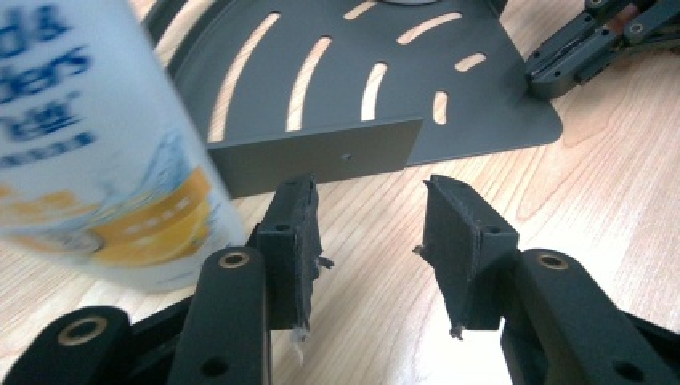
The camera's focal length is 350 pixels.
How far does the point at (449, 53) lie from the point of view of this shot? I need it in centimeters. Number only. 21.7
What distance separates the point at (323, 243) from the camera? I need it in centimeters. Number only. 15.6
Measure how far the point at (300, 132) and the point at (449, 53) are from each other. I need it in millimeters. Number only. 133
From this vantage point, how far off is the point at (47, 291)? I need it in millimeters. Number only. 143
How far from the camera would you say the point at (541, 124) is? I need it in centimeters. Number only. 19.4
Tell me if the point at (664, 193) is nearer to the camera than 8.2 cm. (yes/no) no
